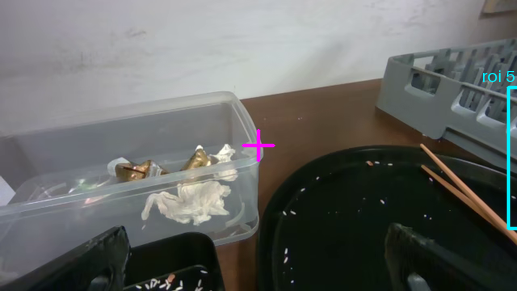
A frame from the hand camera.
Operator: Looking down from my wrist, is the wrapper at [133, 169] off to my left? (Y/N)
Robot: Y
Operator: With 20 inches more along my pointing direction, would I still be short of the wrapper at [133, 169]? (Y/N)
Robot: N
